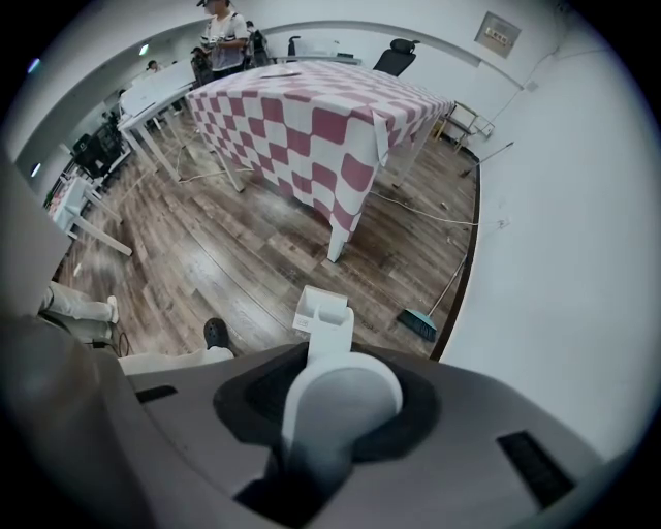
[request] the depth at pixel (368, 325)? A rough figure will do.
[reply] 800 millimeters
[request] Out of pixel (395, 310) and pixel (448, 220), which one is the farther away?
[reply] pixel (448, 220)
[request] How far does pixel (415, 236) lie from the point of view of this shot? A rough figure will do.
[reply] 1015 millimeters
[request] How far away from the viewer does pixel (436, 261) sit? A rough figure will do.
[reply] 963 millimeters
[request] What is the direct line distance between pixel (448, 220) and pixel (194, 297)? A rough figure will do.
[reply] 1942 millimeters
